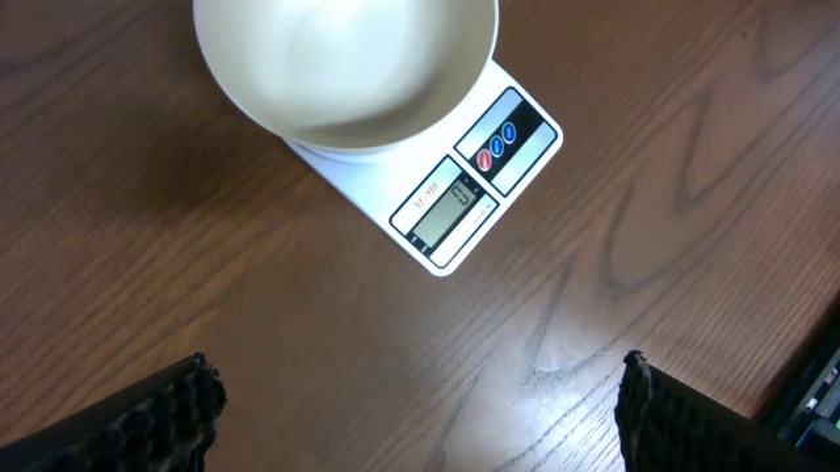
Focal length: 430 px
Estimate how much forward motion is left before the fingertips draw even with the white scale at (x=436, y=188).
0.228 m

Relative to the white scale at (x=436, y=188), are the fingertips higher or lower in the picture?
Lower

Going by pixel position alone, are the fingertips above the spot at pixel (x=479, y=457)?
Yes

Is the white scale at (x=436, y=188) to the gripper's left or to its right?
Right

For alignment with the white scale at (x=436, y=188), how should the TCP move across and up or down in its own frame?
Right 0.011 m / down 0.035 m

